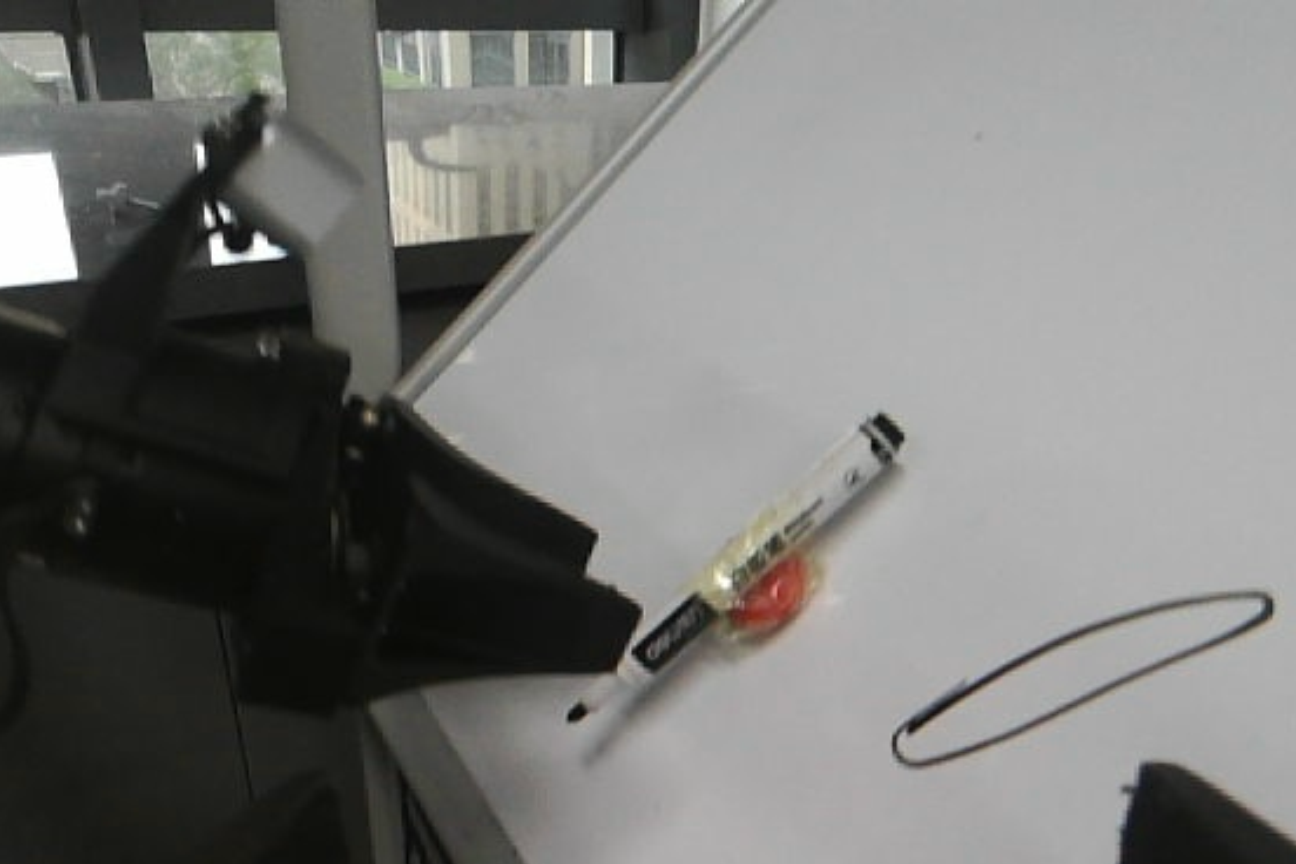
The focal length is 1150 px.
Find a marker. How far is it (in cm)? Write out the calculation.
Pixel: (872, 444)
Edge pixels: (568, 721), (895, 424)
Span in the image = sqrt((895 - 568)**2 + (721 - 424)**2) = 442 px
Actual span ~ 13.7 cm
Depth = focal length * actual span / span in the image = 1150 * 13.7 / 442 = 35.6 cm
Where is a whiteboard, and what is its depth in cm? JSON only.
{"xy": [1149, 257], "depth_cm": 36.0}
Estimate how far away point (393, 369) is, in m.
0.55
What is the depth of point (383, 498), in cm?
27.1
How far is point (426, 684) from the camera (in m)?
0.27
